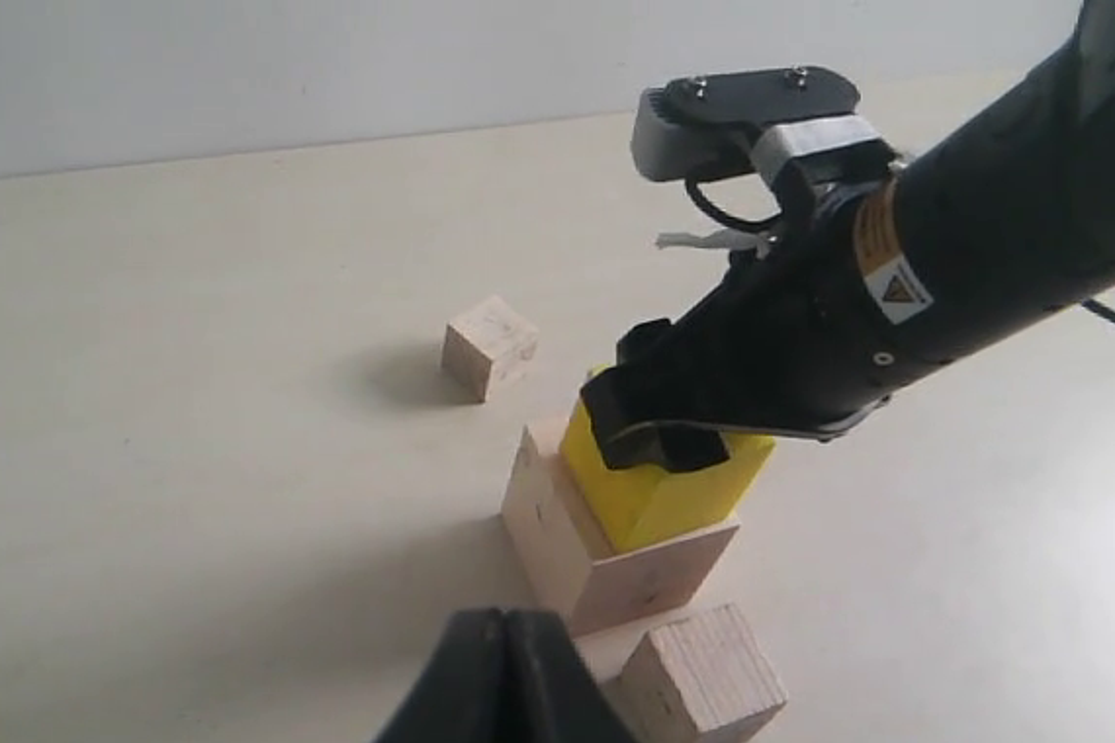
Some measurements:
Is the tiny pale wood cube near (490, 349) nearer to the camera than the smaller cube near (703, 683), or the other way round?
the smaller cube

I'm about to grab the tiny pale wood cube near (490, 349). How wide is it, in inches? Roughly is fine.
2 in

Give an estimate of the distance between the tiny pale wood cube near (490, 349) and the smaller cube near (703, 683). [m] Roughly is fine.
0.22 m

